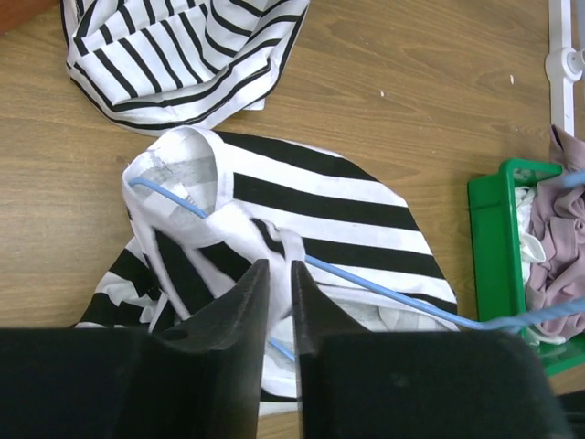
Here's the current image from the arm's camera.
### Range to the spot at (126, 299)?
23.9 cm

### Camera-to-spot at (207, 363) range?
5.1 cm

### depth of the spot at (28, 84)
24.3 cm

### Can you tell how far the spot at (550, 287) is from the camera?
47.1 cm

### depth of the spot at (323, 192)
29.9 cm

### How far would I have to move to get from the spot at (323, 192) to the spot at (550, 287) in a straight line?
37.7 cm

